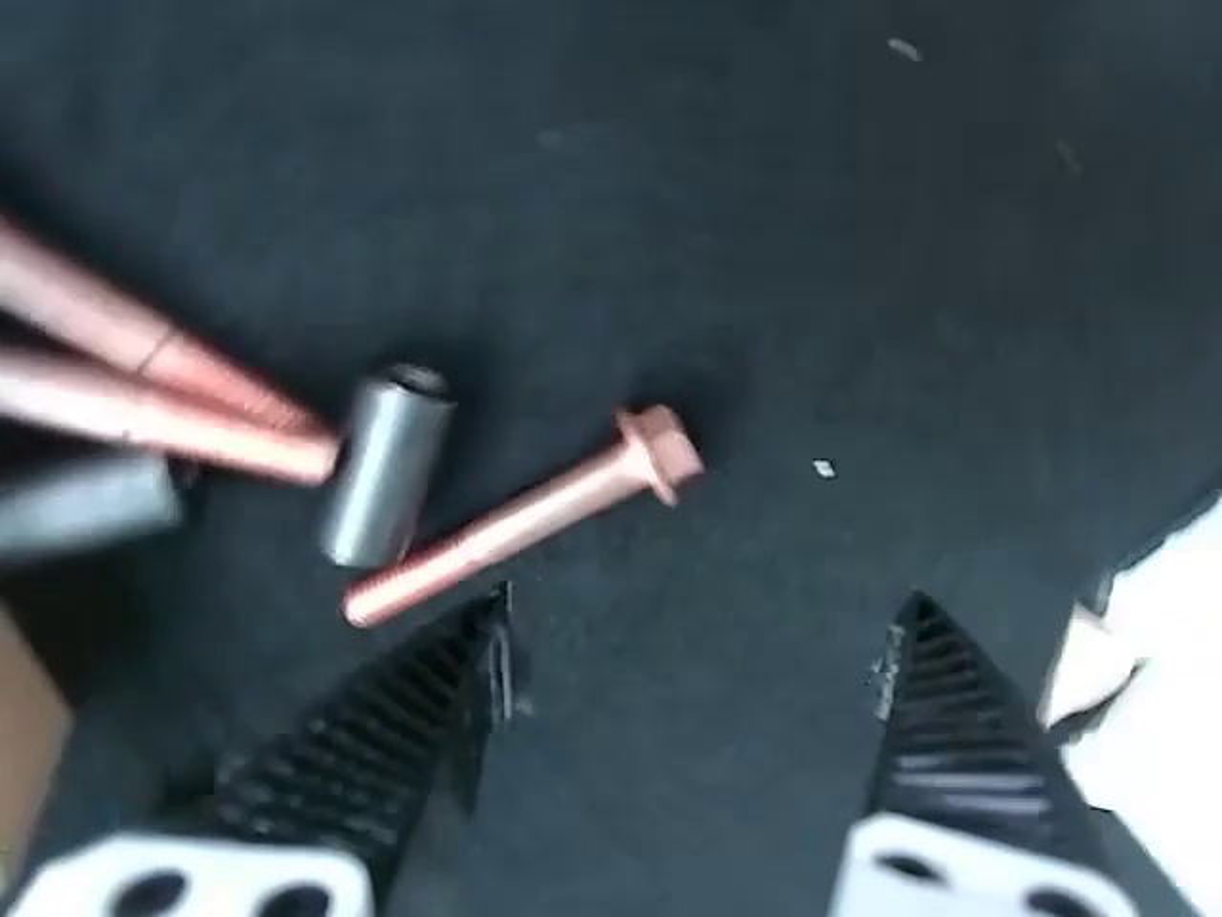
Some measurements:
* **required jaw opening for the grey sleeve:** 1.6 cm
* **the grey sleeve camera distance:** 16.1 cm
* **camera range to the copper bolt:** 17.7 cm
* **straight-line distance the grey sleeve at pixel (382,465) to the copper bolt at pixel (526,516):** 3.2 cm
